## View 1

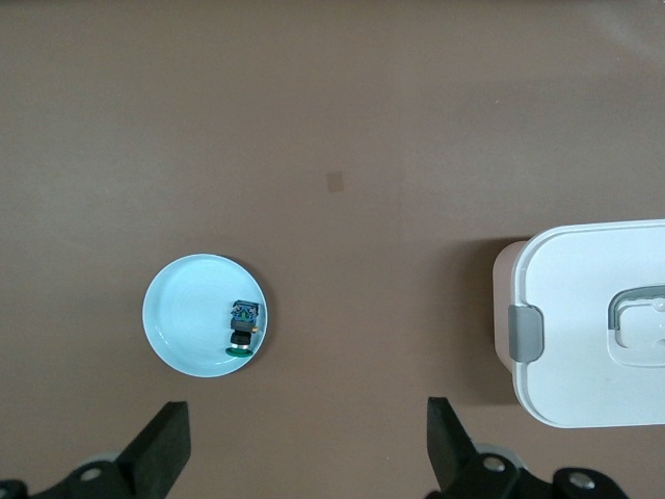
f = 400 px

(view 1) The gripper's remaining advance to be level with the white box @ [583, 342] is 28 cm.
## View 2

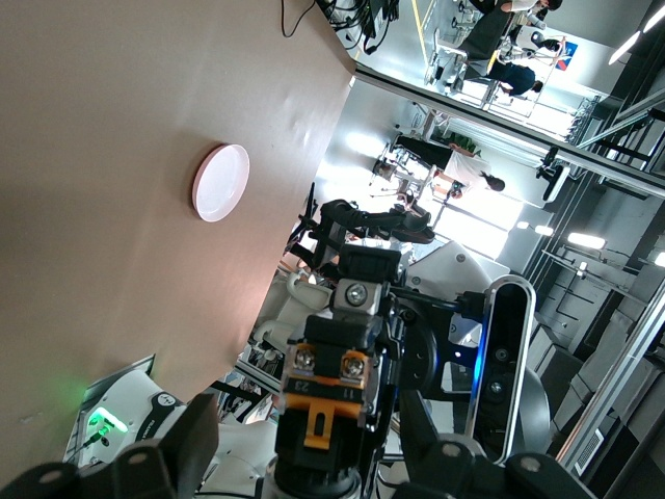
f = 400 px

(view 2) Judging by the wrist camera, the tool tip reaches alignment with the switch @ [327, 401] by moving up.
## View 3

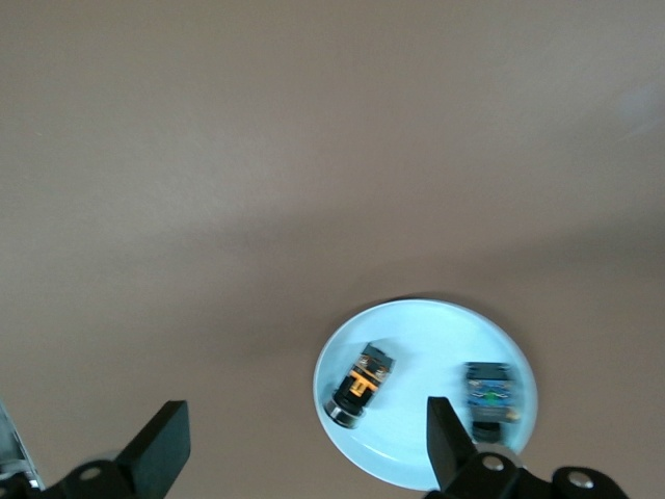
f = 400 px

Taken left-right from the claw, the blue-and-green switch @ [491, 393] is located 13 cm to the right.
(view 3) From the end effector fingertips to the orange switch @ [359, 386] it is 17 cm.
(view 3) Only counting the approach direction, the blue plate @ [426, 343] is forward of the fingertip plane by 18 cm.
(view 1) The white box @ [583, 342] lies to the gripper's right.
